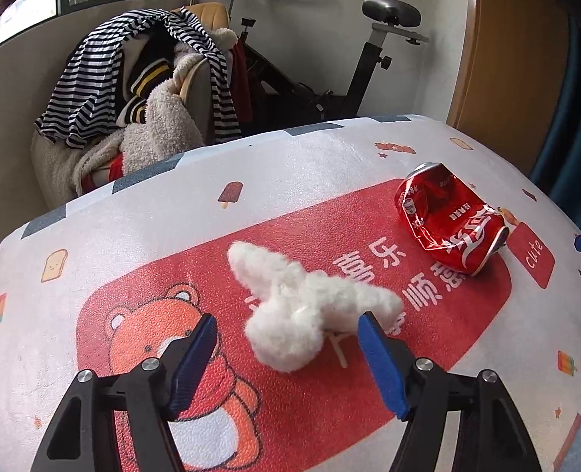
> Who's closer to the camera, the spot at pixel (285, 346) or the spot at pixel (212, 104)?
the spot at pixel (285, 346)
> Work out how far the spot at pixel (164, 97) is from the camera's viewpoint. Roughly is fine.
35 cm
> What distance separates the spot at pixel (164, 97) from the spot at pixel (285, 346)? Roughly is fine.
45 cm
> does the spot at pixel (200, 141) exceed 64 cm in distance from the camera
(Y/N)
N
